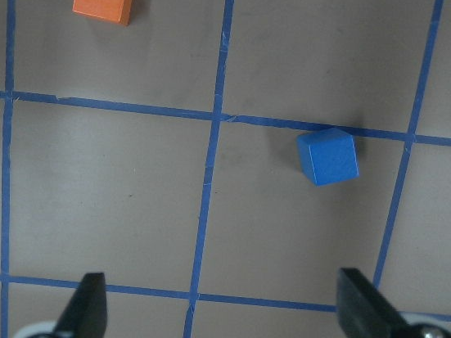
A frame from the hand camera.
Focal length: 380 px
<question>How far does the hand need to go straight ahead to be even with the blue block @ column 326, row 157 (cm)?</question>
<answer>25.7 cm</answer>
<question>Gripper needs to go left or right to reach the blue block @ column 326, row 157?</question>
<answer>Right</answer>
